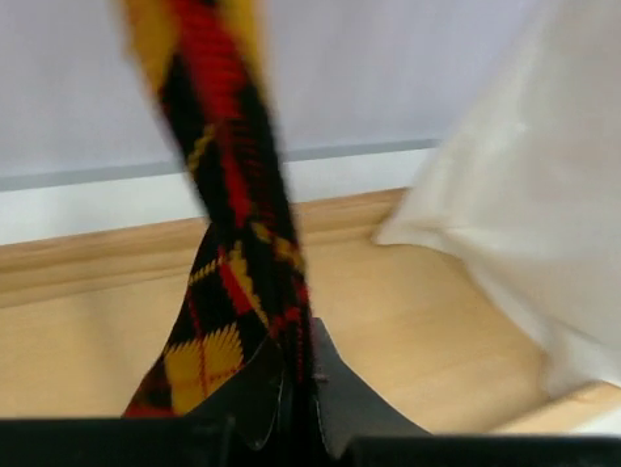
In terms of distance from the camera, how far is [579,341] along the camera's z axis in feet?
1.357

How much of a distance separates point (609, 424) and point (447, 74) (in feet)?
1.309

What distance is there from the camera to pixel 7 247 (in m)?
0.325

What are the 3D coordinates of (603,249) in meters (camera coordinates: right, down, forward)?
(0.218, 0.013, 0.384)

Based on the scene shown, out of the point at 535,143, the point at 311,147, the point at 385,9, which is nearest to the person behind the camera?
the point at 535,143

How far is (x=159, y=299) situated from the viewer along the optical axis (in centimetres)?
38.1

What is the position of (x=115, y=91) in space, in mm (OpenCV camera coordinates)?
(-165, -120, 436)

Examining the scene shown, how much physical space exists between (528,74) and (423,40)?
0.200 metres

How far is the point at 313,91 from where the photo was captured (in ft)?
1.758

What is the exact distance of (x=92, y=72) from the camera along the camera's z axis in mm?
416

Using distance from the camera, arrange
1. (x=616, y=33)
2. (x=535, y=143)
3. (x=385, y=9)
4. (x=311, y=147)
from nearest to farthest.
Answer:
1. (x=616, y=33)
2. (x=535, y=143)
3. (x=385, y=9)
4. (x=311, y=147)

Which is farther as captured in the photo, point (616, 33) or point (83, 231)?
point (83, 231)

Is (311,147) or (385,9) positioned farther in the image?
(311,147)

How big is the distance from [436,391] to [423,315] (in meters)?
0.071

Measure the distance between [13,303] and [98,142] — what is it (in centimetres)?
17.9

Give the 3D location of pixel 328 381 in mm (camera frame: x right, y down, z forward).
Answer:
(3, 28, 96)

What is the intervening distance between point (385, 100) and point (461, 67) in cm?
10.0

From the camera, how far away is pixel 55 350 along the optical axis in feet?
1.091

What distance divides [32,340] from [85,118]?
0.203 meters

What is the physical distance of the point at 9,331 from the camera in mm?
334

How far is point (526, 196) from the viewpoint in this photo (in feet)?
1.394

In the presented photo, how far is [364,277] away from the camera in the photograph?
1.487ft
